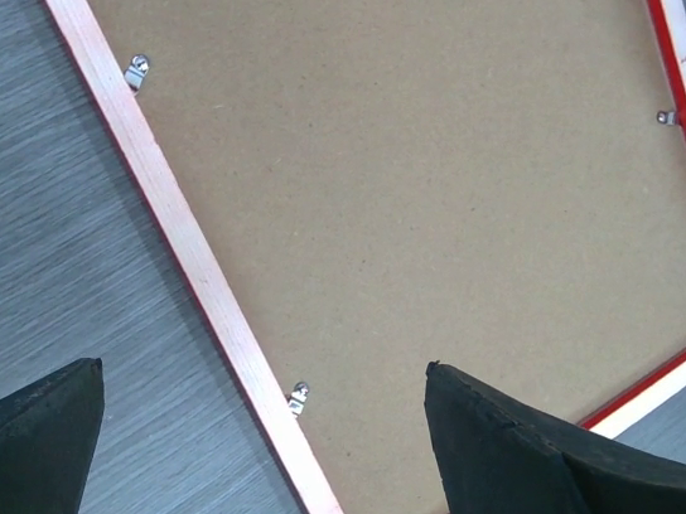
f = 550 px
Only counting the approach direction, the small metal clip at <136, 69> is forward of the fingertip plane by 156 mm.
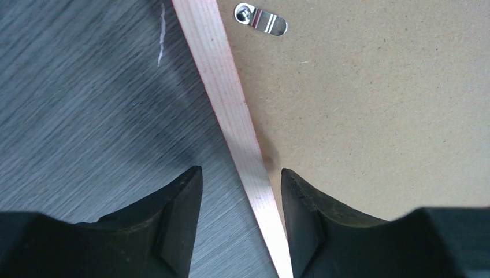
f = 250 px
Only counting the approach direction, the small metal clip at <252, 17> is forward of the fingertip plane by 27 mm.
